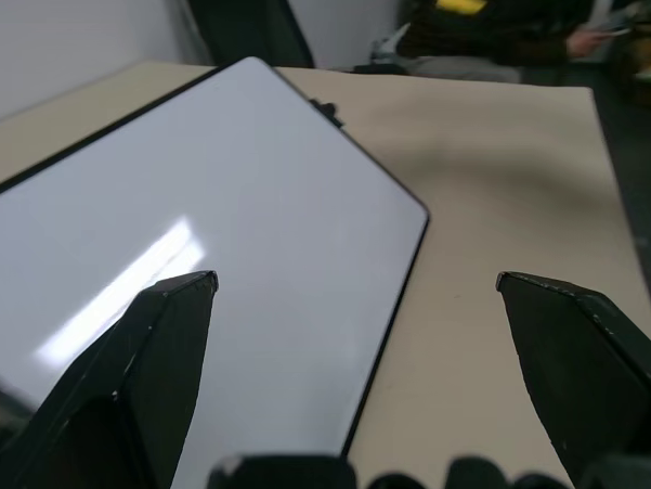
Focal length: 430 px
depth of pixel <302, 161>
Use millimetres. 306 mm
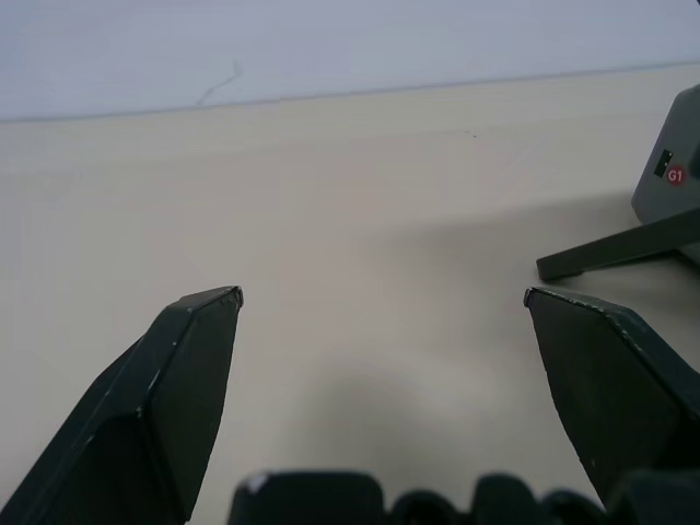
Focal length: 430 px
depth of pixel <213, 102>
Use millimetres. 486 mm
